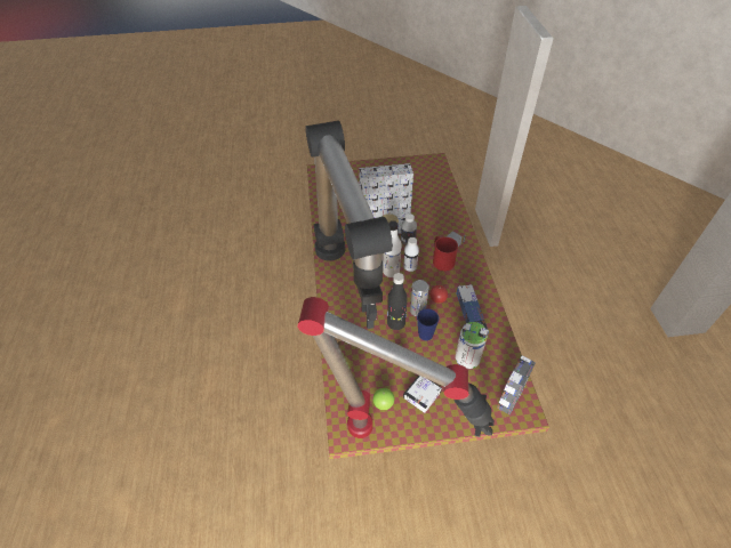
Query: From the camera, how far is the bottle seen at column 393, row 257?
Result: 5.5 ft
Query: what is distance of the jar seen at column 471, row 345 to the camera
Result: 4.7 ft
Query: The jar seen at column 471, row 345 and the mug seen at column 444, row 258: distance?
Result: 1.3 ft
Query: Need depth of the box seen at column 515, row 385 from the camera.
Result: 4.3 ft
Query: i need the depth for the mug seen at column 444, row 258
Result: 5.7 ft
